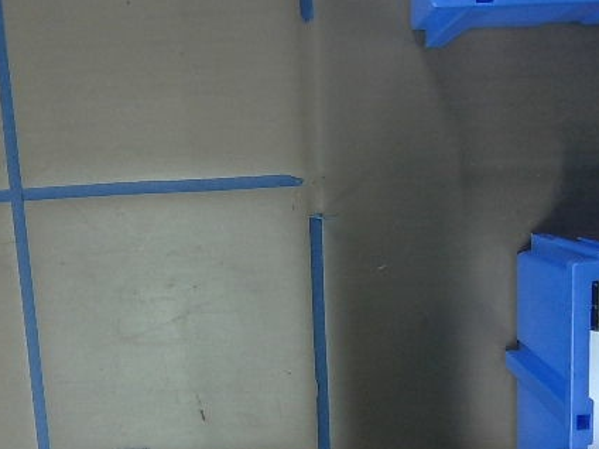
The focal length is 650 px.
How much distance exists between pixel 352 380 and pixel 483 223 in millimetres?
167

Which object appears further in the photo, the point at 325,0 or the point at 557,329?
the point at 325,0

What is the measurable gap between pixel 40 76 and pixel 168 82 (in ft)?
0.332

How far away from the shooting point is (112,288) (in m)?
0.533

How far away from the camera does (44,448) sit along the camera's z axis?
549mm

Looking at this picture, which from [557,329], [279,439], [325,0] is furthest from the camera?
[279,439]

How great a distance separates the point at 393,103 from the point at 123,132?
8.41 inches

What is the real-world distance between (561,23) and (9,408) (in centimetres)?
54.4

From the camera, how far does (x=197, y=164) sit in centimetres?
52.2

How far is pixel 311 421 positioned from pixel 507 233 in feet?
0.733

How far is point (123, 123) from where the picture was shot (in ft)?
1.701

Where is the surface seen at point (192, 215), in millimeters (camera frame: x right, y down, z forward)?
(-86, -7, 526)

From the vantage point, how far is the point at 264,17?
51.0 cm

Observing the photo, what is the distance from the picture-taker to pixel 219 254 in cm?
53.0

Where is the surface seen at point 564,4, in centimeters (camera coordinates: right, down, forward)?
(15.6, -12.9, 39.5)

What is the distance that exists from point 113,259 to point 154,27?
186 mm

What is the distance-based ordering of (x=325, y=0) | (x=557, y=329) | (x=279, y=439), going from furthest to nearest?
(x=279, y=439)
(x=325, y=0)
(x=557, y=329)

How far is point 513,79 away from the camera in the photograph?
0.514 m

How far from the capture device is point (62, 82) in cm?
51.5

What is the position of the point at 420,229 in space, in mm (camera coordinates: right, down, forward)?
(97, 4, 527)

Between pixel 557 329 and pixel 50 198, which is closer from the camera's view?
pixel 557 329

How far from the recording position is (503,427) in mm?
544

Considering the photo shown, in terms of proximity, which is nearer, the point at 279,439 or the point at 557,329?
the point at 557,329
